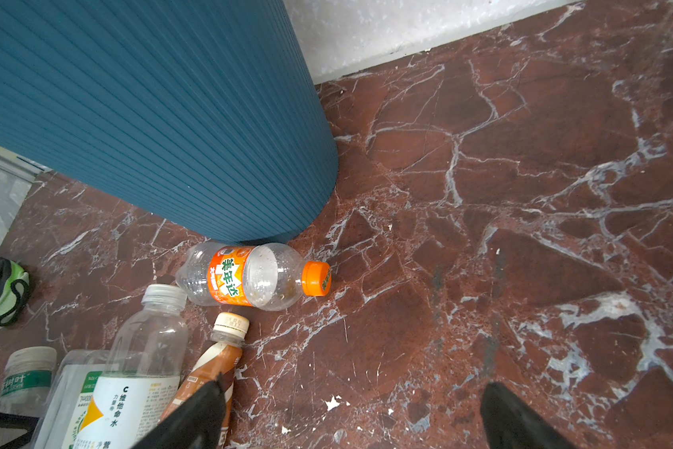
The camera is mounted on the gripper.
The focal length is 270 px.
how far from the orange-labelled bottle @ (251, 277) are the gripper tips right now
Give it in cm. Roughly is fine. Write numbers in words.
Seventeen centimetres
